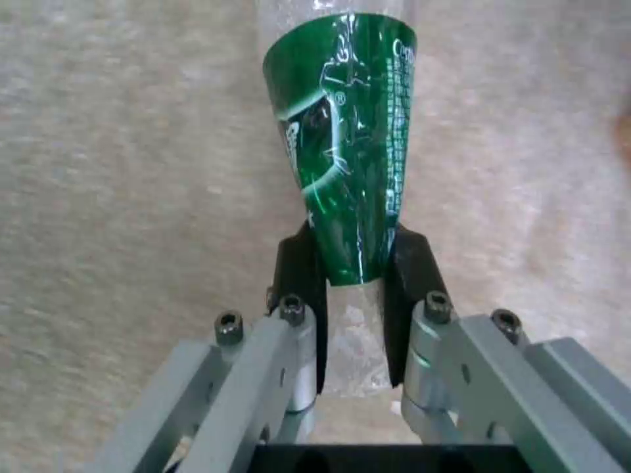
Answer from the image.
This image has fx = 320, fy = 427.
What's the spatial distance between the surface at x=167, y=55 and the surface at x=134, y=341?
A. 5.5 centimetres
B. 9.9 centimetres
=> B.
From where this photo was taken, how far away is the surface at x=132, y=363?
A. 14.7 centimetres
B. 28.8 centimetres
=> A.
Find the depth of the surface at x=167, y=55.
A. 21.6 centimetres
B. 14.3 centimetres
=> B.
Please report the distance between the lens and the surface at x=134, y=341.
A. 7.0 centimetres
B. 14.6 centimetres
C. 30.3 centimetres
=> B.
